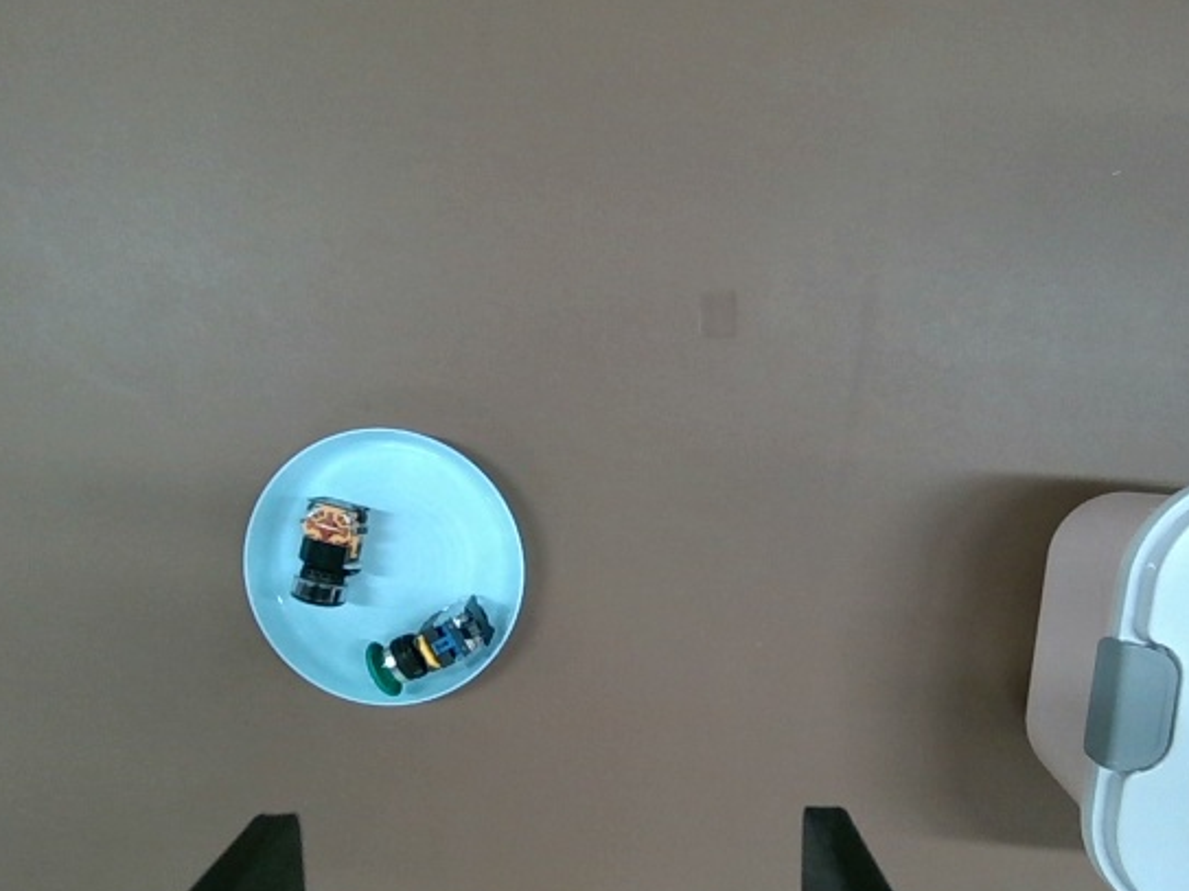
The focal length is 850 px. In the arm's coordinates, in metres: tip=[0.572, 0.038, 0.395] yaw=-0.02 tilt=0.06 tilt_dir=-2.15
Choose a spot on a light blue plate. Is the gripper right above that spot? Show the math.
Light blue plate: pixel (441, 537)
Spot straight below the gripper: (614, 518)
Gap right in the image ≈ -0.116 m
Gap up in the image ≈ -0.010 m
Image right, in the arm's axes = (cos(yaw), sin(yaw)) = (cos(-0.02), sin(-0.02)) = (1.000, -0.020)
Image up, in the arm's axes = (-sin(yaw), cos(yaw)) = (0.020, 1.000)
Move = gap right × image right + gap up × image up = -0.116 × (1.000, -0.020) + (-0.010) × (0.020, 1.000) = (-0.116, -0.008) m
Target = tip + move = (0.572, 0.038) + (-0.116, -0.008) = (0.456, 0.030) m
Length of the move = √((-0.116)² + (-0.008)²) = 0.116 m
Lined up (within 0.02 m)? 0.116 ≥ 0.02, so no
